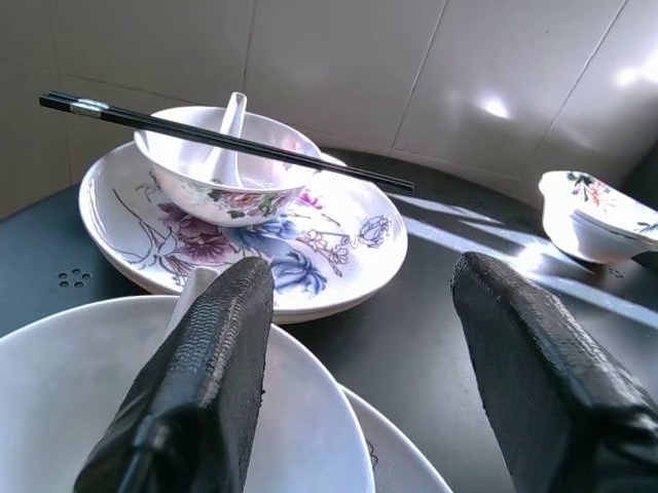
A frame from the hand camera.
**Check whether the distance from the camera to the point at 285,31 exceeds 600 millimeters.**
no

**Between the point at 401,98 and the point at 285,31, what's the distance? In millimetres, please.**
149 millimeters

**How far is the point at 610,207 from me, looking through this camera? In millimetres, please.**
484 millimeters

**How far back from the lens is the point at 236,137? In millimetres, please.**
294 millimeters

**Checking: how far is the point at 600,333 from the point at 236,137? In millimetres, please.**
337 millimeters

